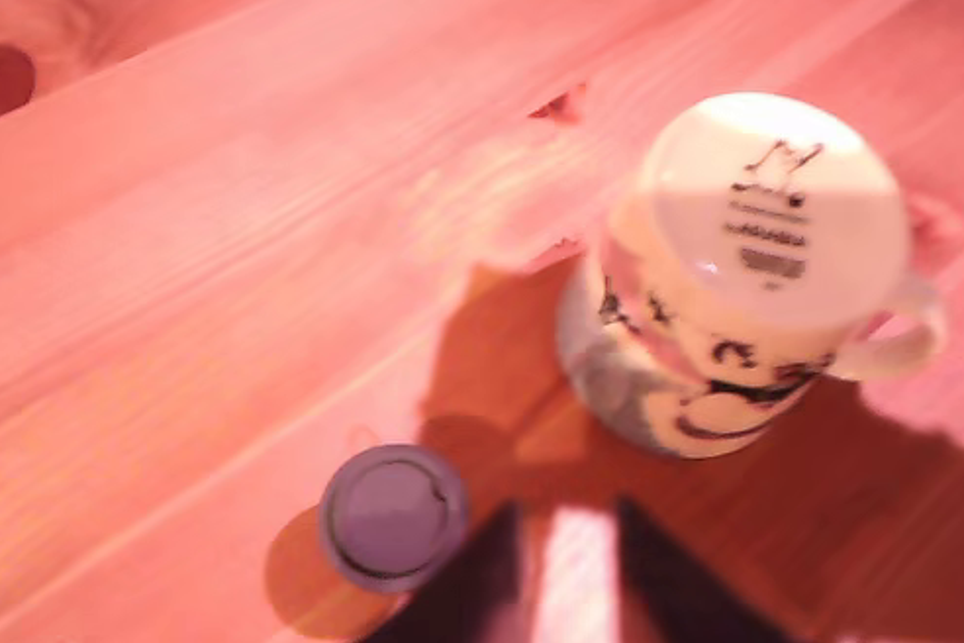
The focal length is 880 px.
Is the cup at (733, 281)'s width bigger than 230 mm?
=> nope
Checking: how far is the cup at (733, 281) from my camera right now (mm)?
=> The depth is 214 mm.
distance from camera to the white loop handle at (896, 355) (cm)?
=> Estimated at 25.5 cm.
